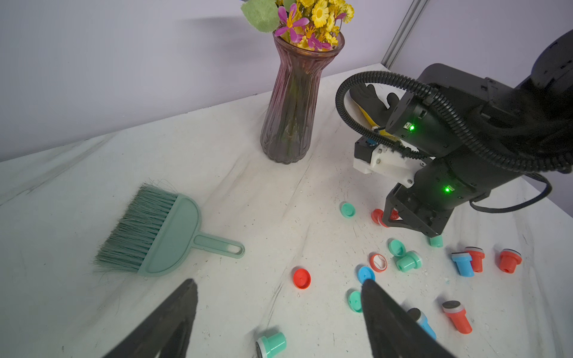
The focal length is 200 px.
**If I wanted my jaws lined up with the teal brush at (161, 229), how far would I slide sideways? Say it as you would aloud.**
Left by seven inches.

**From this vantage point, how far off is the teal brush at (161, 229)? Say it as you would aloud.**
Twelve inches.

